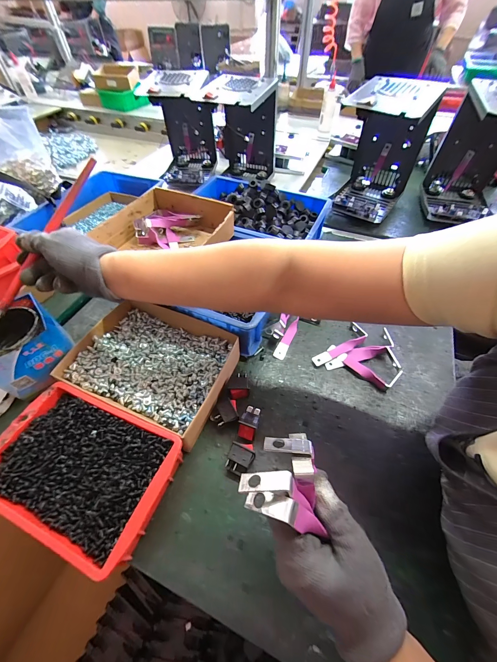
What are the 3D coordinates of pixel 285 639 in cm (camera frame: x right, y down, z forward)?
(3.4, 28.4, 24.8)

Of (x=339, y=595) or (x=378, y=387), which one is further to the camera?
(x=378, y=387)

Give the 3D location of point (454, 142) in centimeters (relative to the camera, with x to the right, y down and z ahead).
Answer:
(49.9, -45.9, 65.5)

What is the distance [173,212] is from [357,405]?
1.564 ft

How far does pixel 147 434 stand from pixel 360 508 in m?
0.260

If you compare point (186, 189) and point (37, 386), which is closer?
point (37, 386)

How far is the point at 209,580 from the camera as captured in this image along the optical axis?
0.897ft

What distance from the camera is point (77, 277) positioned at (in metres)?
0.302

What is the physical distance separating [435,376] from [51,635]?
37.70 inches

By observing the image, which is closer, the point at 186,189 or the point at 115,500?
the point at 115,500

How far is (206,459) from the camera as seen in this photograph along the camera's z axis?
1.140ft

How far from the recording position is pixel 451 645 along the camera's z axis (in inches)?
9.66

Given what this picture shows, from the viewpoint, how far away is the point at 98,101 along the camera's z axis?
138.3 cm

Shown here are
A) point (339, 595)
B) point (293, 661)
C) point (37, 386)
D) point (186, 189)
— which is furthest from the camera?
point (186, 189)

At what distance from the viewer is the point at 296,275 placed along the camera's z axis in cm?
27.1

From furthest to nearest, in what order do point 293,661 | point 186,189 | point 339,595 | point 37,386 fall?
point 186,189, point 37,386, point 293,661, point 339,595

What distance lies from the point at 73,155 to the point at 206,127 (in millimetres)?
707

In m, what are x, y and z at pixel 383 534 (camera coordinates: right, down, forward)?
(0.146, 0.220, 0.292)

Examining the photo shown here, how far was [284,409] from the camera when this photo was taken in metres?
0.385

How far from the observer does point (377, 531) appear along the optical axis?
0.965ft

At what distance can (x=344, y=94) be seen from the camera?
1533mm

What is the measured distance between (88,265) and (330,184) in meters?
0.745

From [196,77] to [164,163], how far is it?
0.956 ft
